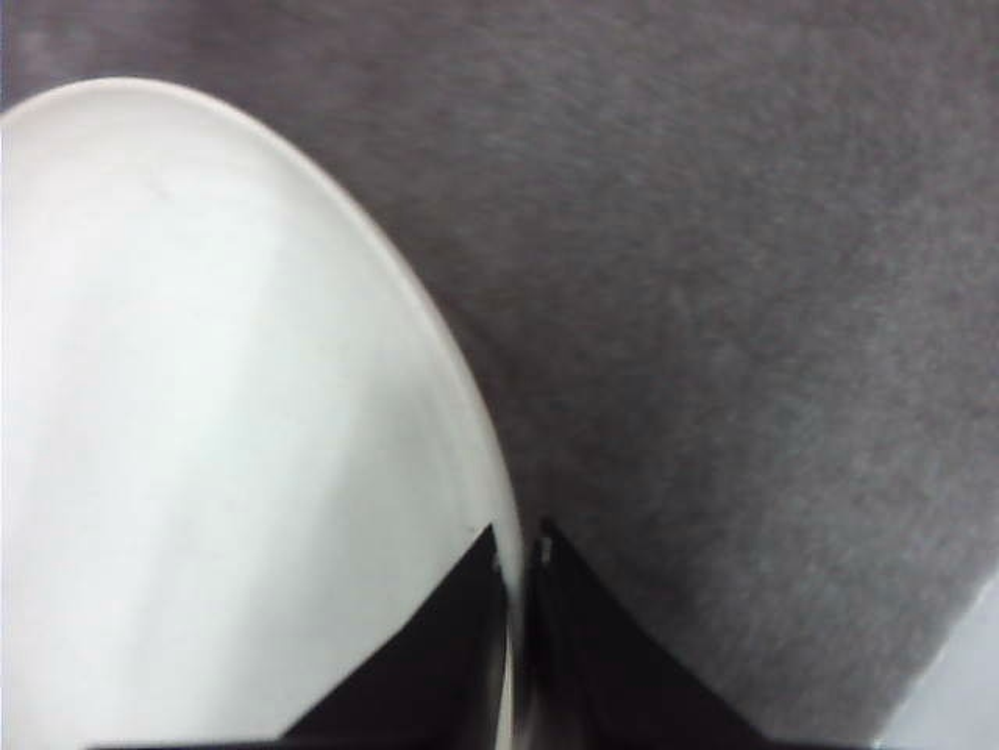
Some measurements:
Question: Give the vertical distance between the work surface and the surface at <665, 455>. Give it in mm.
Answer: Its height is 0 mm.

